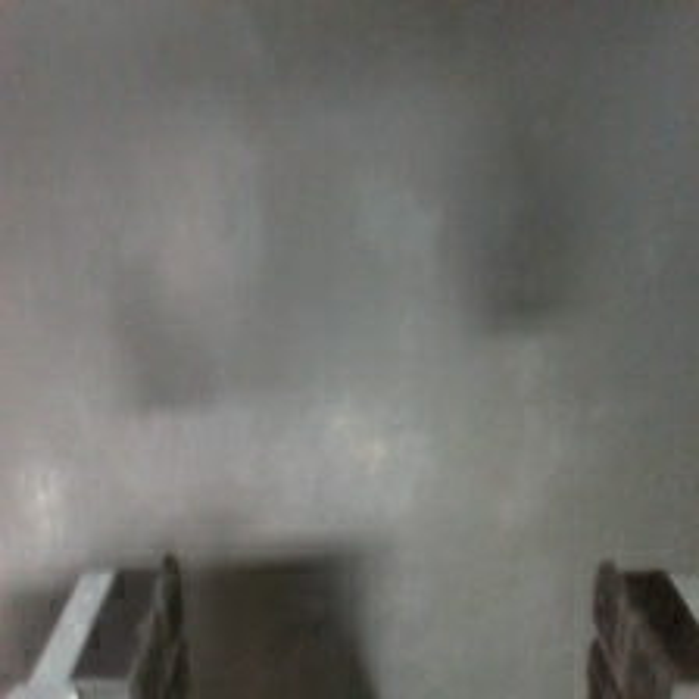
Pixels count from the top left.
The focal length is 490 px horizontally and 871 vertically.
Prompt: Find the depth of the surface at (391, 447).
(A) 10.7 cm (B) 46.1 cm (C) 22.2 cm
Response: (A) 10.7 cm

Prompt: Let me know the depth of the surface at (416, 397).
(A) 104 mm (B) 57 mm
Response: (A) 104 mm

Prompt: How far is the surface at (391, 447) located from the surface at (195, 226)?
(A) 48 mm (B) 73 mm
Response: (A) 48 mm

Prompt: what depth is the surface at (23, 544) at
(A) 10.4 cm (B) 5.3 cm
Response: (A) 10.4 cm

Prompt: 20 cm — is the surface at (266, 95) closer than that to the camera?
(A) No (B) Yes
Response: (B) Yes

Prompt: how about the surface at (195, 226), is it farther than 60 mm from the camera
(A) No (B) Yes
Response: (B) Yes

